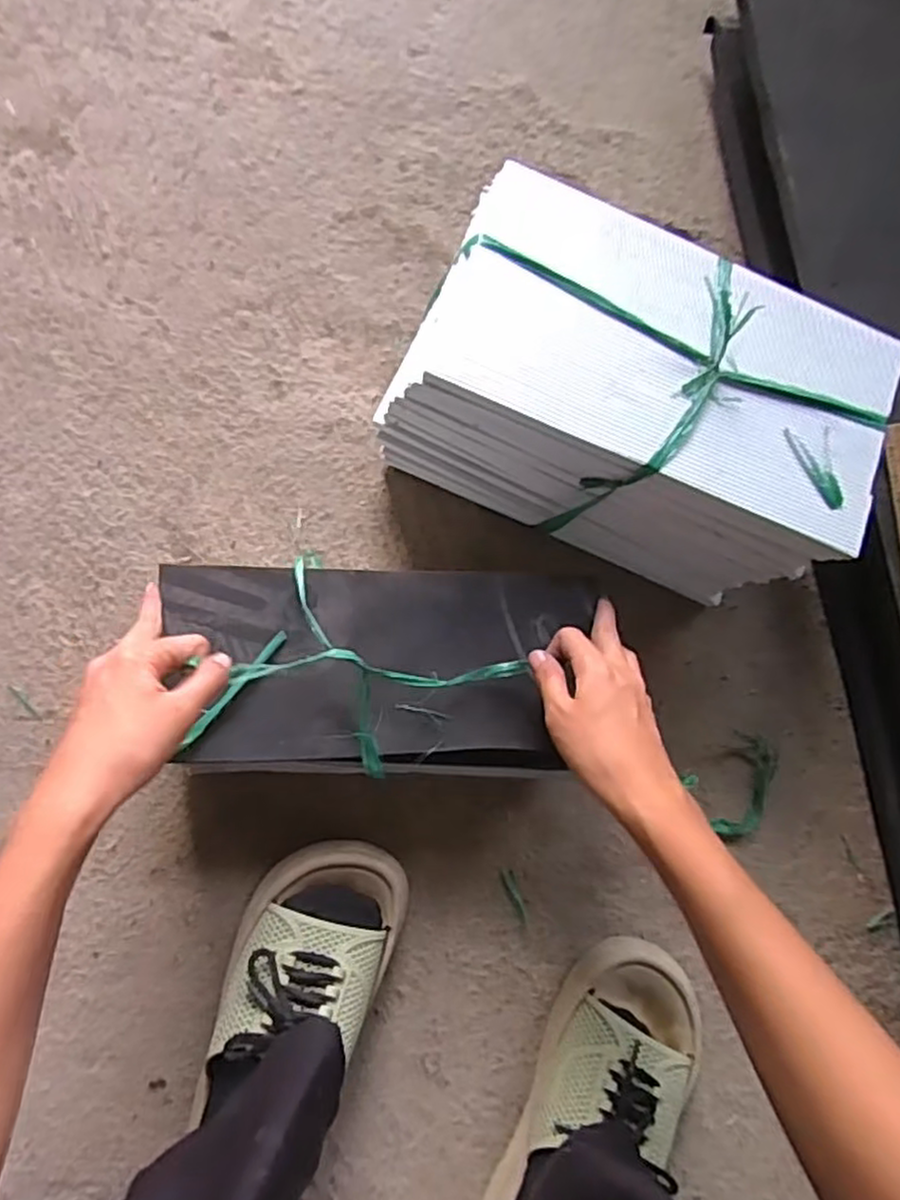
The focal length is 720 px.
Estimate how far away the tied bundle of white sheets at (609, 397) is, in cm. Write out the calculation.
Edges: (425, 310), (869, 514)
True size ≈ 33.8 cm
Size in the image = √((869 - 425)² + (514 - 310)²) = 489 px
Distance from the camera = focal length × true size / size in the image = 720 × 33.8 / 489 = 49.8 cm
